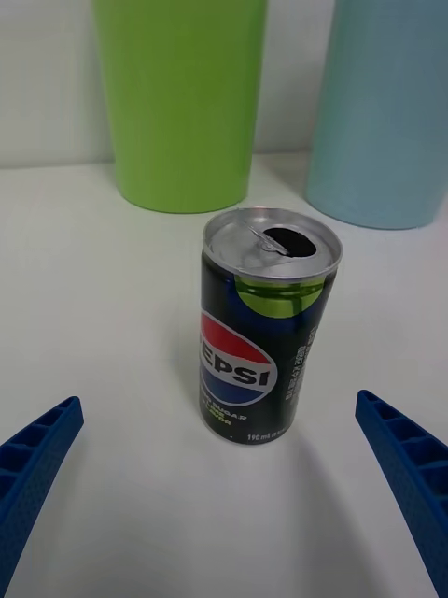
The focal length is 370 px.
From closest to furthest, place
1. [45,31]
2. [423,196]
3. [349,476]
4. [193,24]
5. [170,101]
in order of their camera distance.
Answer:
1. [349,476]
2. [193,24]
3. [170,101]
4. [423,196]
5. [45,31]

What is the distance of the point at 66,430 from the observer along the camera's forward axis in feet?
0.435

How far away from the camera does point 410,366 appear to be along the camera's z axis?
0.218 meters

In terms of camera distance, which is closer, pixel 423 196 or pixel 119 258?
pixel 119 258

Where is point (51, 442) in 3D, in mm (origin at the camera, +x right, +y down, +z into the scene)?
(-56, 46, 119)

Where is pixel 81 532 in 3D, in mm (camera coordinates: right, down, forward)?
(-55, 90, 142)

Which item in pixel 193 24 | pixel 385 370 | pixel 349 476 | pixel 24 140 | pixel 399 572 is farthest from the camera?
pixel 24 140

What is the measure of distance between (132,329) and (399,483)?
17.3cm

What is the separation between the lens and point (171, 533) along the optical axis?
5.64 inches

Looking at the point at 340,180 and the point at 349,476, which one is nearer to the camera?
the point at 349,476

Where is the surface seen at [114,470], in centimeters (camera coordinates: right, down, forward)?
(-4.8, 7.5, 16.2)

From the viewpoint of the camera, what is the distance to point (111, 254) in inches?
12.24

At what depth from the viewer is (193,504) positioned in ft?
0.498

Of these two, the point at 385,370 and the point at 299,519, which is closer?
the point at 299,519

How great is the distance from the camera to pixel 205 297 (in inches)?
5.49

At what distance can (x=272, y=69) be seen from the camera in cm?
47.7

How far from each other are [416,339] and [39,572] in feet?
0.758

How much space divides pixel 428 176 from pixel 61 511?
0.376 meters

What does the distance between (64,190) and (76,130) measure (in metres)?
0.094

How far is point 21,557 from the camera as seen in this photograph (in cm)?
13.6

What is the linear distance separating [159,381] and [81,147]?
15.15 inches

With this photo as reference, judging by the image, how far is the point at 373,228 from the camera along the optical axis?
371mm
